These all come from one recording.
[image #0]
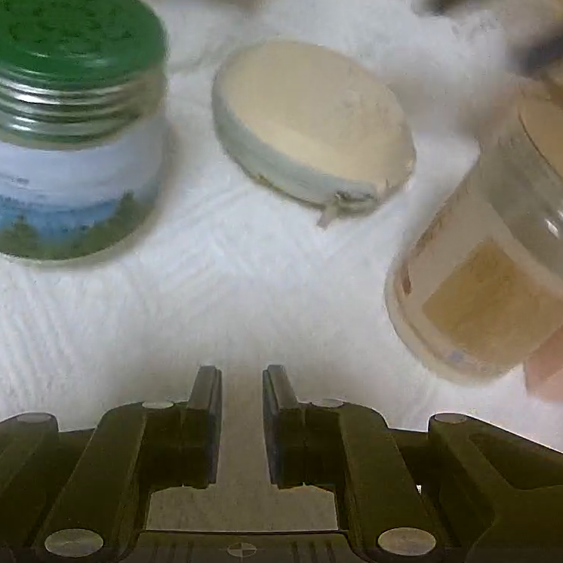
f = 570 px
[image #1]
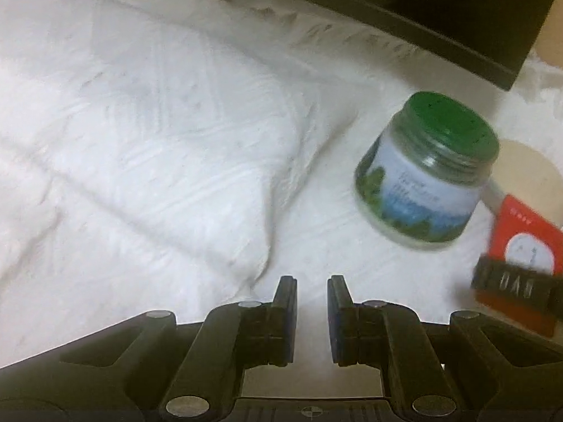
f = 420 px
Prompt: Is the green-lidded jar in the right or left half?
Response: Right.

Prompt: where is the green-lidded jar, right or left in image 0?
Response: Left.

